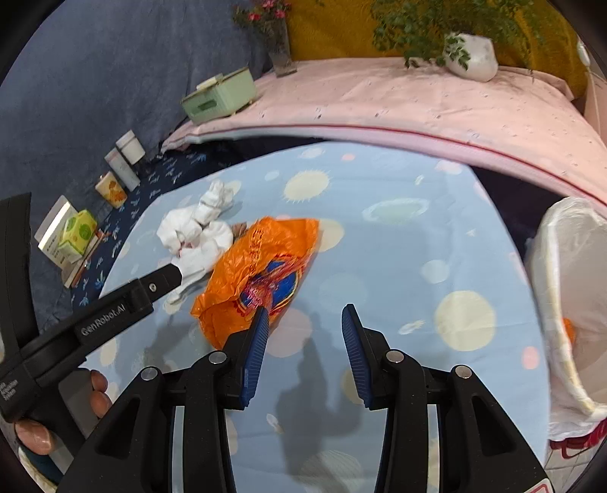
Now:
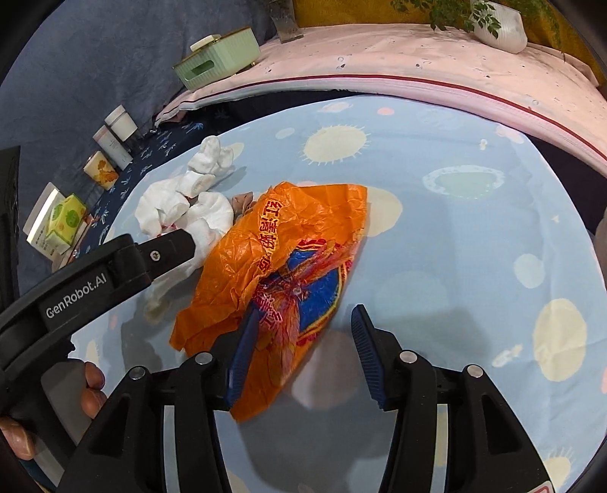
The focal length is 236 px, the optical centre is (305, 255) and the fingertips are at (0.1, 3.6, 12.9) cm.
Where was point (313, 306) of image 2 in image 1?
[280, 293]
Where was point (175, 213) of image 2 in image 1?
[192, 235]
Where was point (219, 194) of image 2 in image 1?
[224, 222]
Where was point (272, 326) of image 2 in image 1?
[255, 307]
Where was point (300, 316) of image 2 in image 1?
[273, 300]
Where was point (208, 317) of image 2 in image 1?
[214, 300]
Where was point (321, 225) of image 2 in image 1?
[289, 245]
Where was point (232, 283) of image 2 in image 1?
[231, 280]
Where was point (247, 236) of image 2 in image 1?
[242, 251]
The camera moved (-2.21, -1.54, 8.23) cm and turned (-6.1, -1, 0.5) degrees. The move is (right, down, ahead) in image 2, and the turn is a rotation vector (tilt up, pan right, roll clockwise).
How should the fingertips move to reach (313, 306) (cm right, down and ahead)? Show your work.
Match in image 1: (280, 293)
Lens distortion: small
With the camera's turn undone = (280, 293) rotated by (6.1, 1, -0.5) degrees = (285, 268)
Parallax in y = 268 − 306 = -38 px
Pixels from centre = 268 − 255 = 13 px
Depth = (focal length × move down − pixels from centre × move ahead) / parallax = (236 × (-1.54) − 13 × 8.23) / (-38) = (-363.44 − 106.99) / (-38) = -470.43 / (-38) = 12.4 cm
Right of the camera = (x − centre x) × depth / focal length = (313 − 305) × 12.4 / 236 = 0.4 cm
Down from the camera = (y − centre y) × depth / focal length = (306 − 255) × 12.4 / 236 = 2.7 cm
From the fingertips = (right, down, depth) − fingertips = (0.4, 2.7, 12.4) − (0.1, 3.6, 12.9) = (0.3, -0.9, -0.5) cm
Between the fingers? maybe
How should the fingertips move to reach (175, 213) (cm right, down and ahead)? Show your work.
Match in image 1: (192, 235)
Lens distortion: too large to triangulate
Estimated depth ≈ 17.9 cm
Right of the camera ≈ -11.2 cm
Down from the camera ≈ -3.6 cm
From the fingertips = (right, down, depth) − fingertips = (-11.2, -3.6, 17.9) − (0.1, 3.6, 12.9) = (-11.3, -7.2, 5.0) cm
Between the fingers? no
